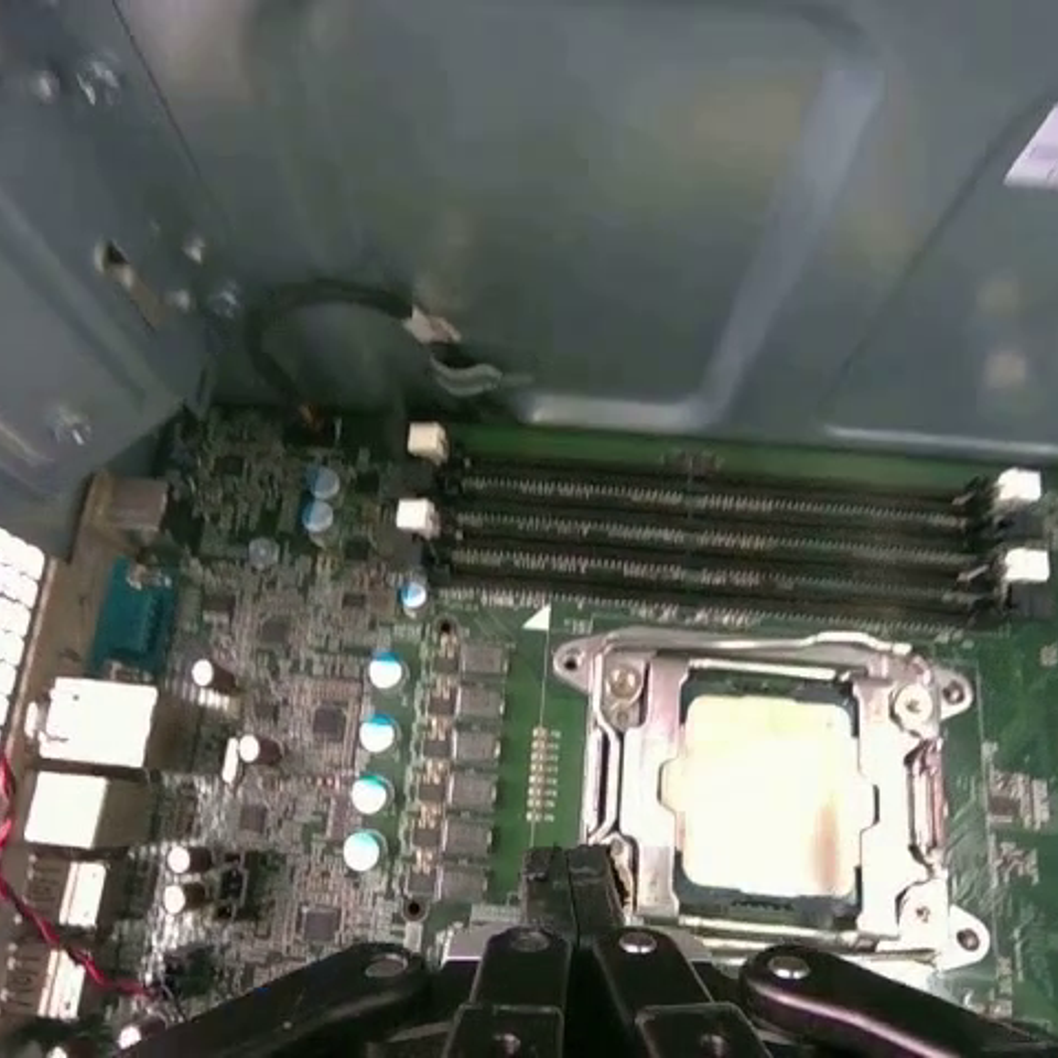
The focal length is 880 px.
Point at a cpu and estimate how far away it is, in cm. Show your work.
Pixel: (763, 790)
Opposite edges: (760, 695), (760, 895)
Apparent size = 895 − 695 = 200 px
Actual size ≈ 4.4 cm
Distance from the camera = focal length × actual size / apparent size = 880 × 4.4 / 200 = 19.4 cm
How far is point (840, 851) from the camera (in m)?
0.196
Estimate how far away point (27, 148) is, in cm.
12.6
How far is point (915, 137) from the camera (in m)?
0.134
